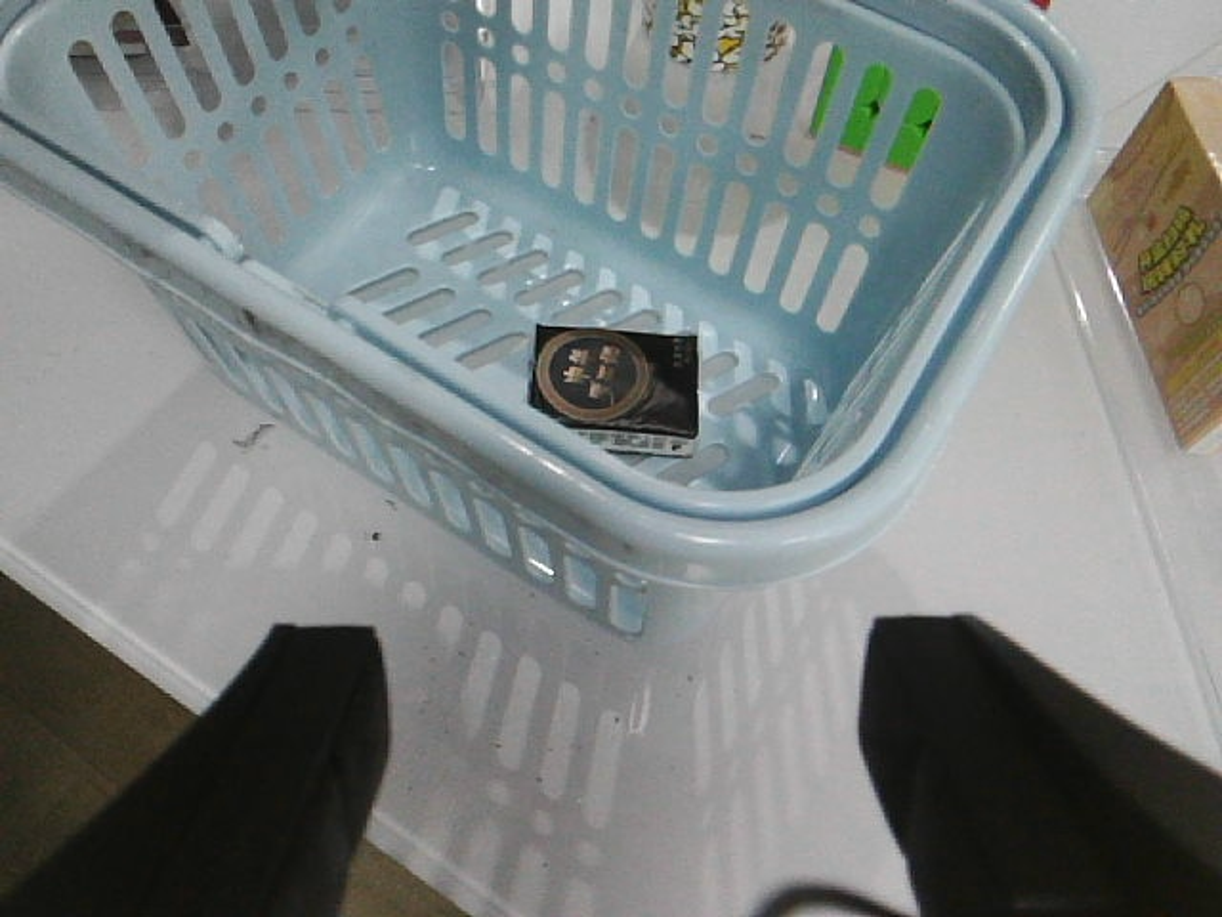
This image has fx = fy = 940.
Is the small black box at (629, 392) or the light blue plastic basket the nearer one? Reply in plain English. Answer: Pretty sure it's the small black box.
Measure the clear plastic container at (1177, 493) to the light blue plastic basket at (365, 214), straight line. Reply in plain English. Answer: approx 40.7 centimeters
